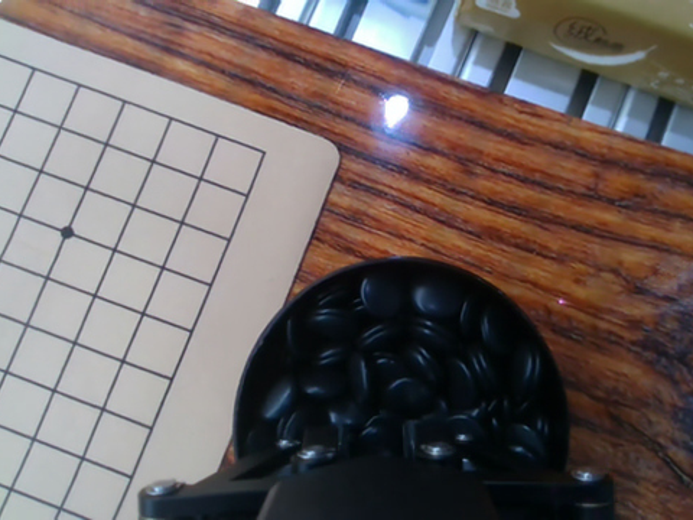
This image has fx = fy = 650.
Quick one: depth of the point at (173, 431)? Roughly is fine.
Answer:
298 mm.
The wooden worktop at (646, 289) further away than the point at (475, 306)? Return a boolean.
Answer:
True
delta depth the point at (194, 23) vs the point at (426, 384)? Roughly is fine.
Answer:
67 mm.
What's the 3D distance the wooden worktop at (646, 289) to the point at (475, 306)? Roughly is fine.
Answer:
97 mm.
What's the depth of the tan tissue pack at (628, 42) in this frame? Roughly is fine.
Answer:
277 mm.
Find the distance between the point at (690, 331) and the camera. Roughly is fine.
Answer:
294 mm.
